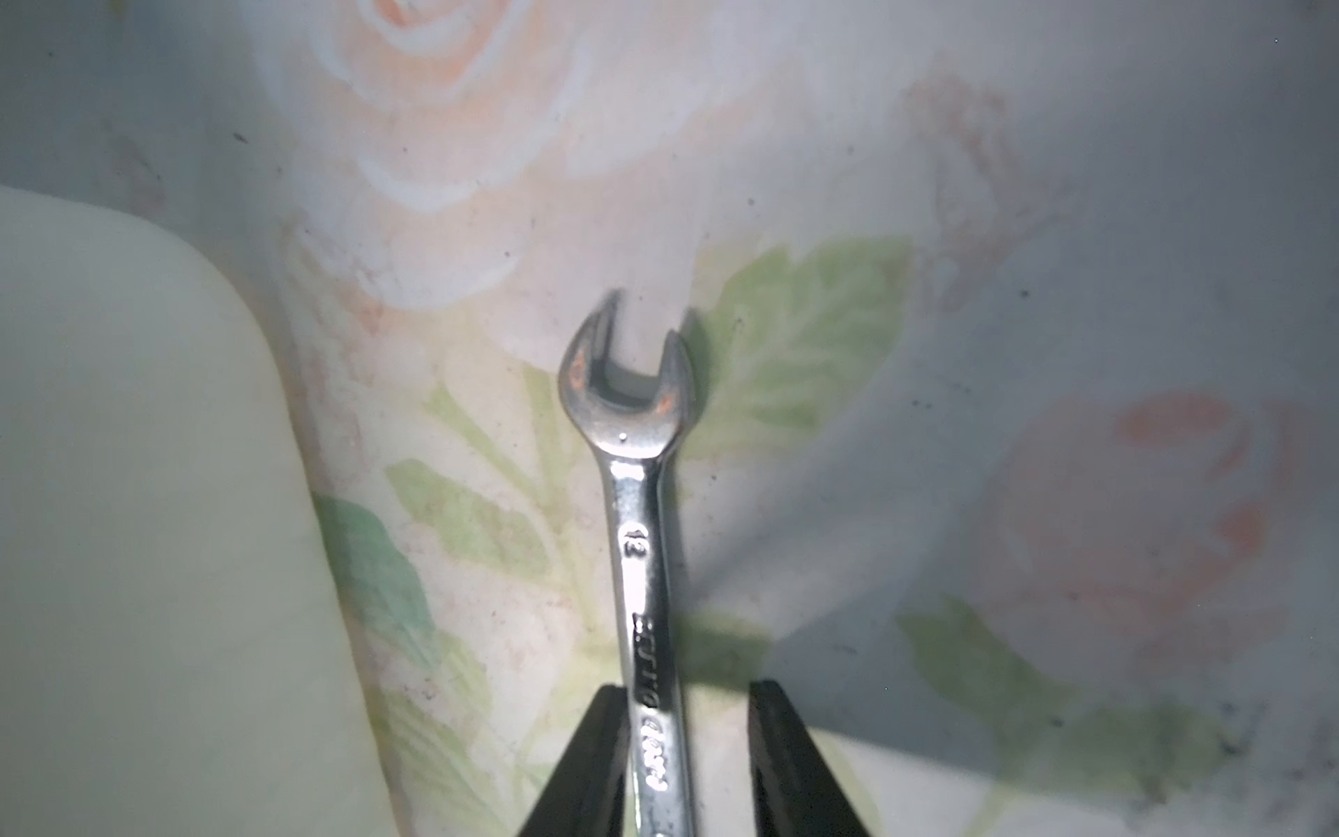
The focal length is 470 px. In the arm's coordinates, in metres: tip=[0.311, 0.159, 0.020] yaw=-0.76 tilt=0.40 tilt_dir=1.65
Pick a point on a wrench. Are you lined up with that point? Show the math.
Wrench: at (630, 434)
Where the gripper would land: (685, 679)
Gap right in the image: about -0.011 m
Gap up in the image: about 0.050 m
Image right, in the arm's axes = (cos(yaw), sin(yaw)) = (cos(-0.76), sin(-0.76)) = (0.725, -0.689)
Image up, in the arm's axes = (-sin(yaw), cos(yaw)) = (0.689, 0.725)
Move = gap right * image right + gap up * image up = -0.011 * (0.725, -0.689) + 0.050 * (0.689, 0.725) = (0.026, 0.044) m
Target = tip + move = (0.311, 0.159) + (0.026, 0.044) = (0.337, 0.203) m
Length of the move = sqrt(0.026^2 + 0.044^2) = 0.051 m
Lined up (within 0.02 m)? 0.051 >= 0.02, so no
